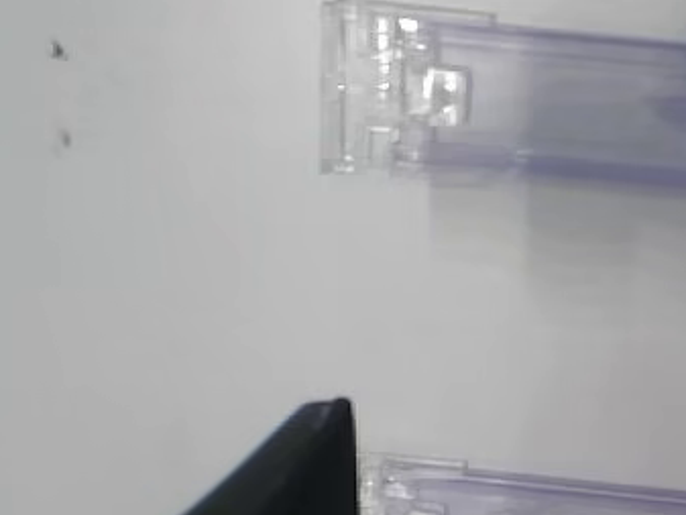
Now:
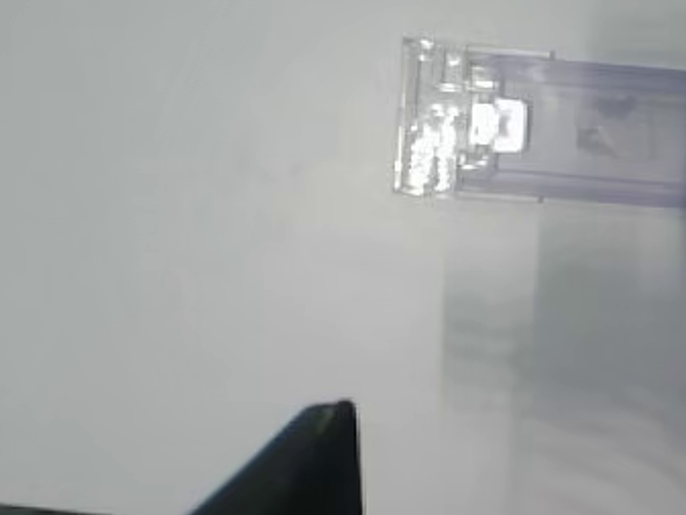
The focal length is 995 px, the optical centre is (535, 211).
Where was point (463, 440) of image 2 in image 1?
out of view
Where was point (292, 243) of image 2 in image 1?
out of view
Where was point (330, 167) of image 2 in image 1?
out of view
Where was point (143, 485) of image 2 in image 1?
out of view
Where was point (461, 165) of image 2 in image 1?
out of view
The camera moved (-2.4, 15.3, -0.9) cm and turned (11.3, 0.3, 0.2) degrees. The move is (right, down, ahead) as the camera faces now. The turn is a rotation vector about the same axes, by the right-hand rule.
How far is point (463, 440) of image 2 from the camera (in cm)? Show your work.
Same point in image 1: out of view, so can't triangulate
Depth ≈ 25.6 cm
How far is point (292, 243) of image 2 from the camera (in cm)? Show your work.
Same point in image 1: out of view, so can't triangulate
Depth ≈ 25.3 cm
